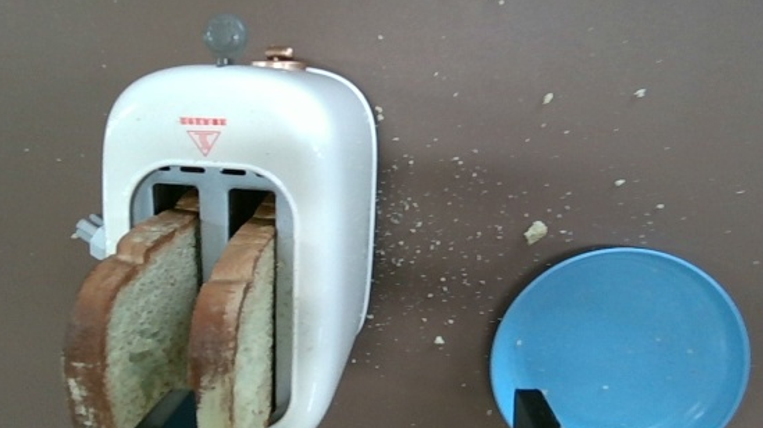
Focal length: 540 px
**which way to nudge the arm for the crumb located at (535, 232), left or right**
That's right.

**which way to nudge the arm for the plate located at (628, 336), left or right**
That's right.

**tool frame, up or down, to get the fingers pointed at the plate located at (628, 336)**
The gripper should go down.

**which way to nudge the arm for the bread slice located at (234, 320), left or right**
That's left.

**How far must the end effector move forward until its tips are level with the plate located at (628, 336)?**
27 cm forward.

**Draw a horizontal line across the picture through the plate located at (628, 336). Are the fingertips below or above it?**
The fingertips appear below the plate located at (628, 336) in the picture.

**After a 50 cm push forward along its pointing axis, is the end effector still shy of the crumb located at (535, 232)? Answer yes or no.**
no

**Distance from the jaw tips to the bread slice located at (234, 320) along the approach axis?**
6 cm or so.

